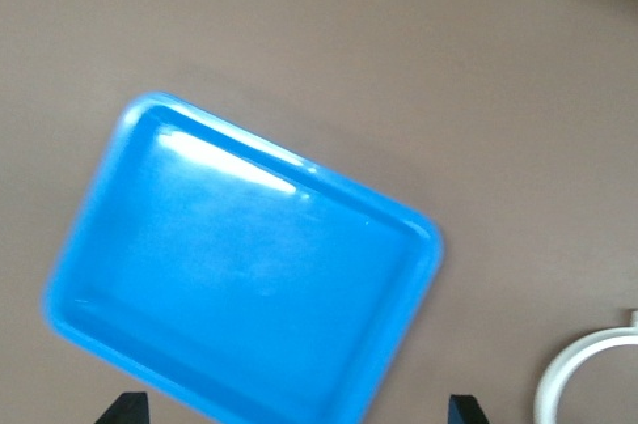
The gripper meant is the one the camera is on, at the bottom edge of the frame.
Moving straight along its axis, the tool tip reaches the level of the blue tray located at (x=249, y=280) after 34.7cm.
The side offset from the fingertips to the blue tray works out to 7.2cm left.
